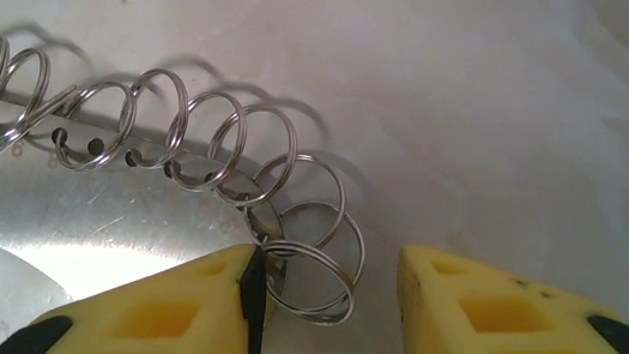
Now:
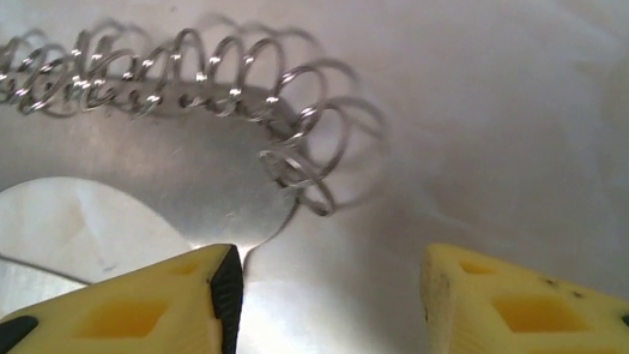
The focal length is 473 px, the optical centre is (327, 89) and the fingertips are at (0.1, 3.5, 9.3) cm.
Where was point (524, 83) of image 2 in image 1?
[554, 136]
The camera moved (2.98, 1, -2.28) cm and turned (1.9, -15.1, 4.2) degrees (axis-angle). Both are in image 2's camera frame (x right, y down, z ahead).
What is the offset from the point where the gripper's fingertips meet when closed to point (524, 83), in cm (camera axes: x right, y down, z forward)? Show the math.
Same point in image 1: (554, 136)
Lens distortion: small
Without the rotation = (554, 136) rotated by (-1.9, 15.1, -4.2) degrees = (740, 137)
Shift in x = 740 - 524 = 216 px
Pixels from centre = 740 - 327 = 413 px
Depth = (focal length * move right - pixels from centre * move ahead) / shift = (473 * 2.98 - 413 * (-2.28)) / 216 = (1409.54 - (-941.64)) / 216 = 2351.18 / 216 = 10.9 cm
Right of the camera = (x - centre x) * depth / focal length = (524 - 327) * 10.9 / 473 = 4.5 cm
Down from the camera = (y - centre y) * depth / focal length = (83 - 89) * 10.9 / 473 = -0.1 cm
Offset = (right, down, depth) - fingertips = (4.5, -0.1, 10.9) - (0.1, 3.5, 9.3) = (4.4, -3.6, 1.6) cm
Between the fingers? no
